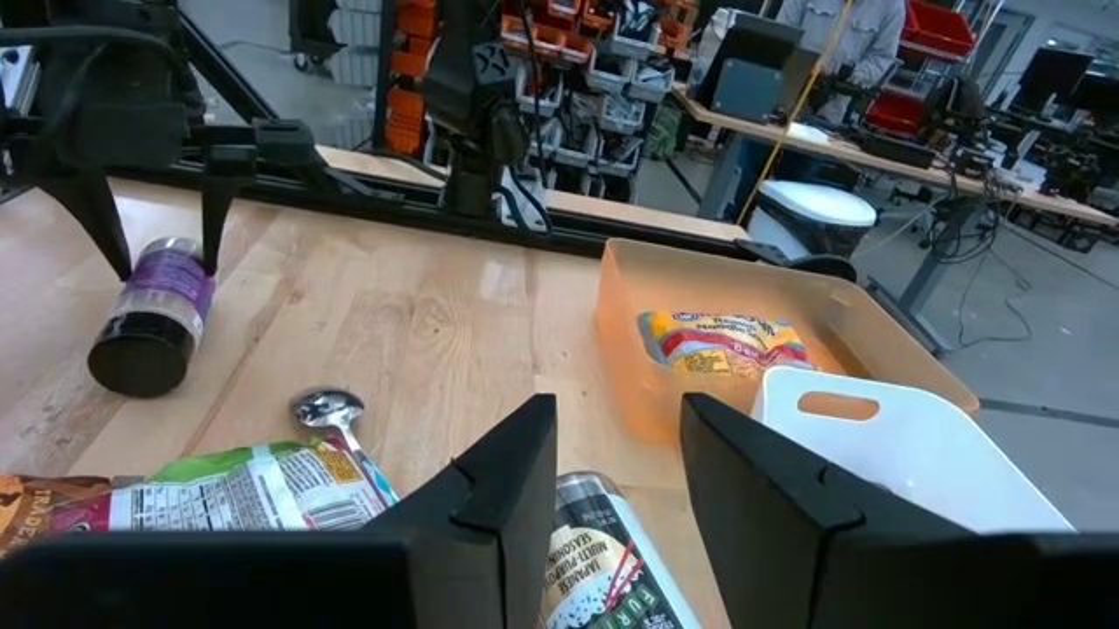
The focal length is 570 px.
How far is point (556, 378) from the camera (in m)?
0.416
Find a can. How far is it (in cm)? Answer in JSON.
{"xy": [612, 591], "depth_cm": 21.9}
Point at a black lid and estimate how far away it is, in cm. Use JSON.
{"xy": [142, 352], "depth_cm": 30.5}
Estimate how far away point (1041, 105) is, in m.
3.655
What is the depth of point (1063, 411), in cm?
236.8
